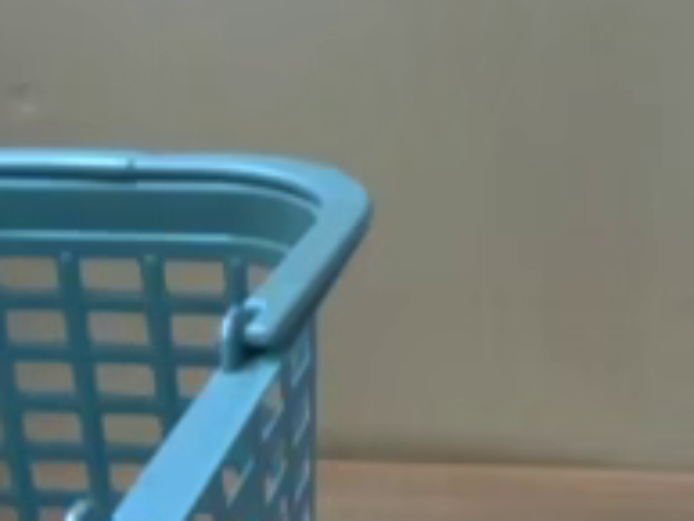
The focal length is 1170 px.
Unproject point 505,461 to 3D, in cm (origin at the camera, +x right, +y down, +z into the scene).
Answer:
(10.8, 13.6, 78.0)

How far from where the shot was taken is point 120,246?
1.602 ft

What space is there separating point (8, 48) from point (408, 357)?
0.304 metres

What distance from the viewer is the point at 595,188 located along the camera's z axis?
0.699m

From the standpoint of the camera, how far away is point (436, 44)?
69.4 cm

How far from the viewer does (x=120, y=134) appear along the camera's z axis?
765mm

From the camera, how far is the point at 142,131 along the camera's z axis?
76.2cm

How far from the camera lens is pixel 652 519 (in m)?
0.696

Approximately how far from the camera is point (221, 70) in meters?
0.734

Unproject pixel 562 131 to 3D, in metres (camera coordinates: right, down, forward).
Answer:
(0.130, -0.077, 0.692)

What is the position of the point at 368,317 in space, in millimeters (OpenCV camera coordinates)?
(17, 38, 768)

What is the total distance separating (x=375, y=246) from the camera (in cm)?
74.8

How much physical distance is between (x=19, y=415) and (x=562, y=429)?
0.366 meters

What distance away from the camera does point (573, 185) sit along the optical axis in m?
0.702
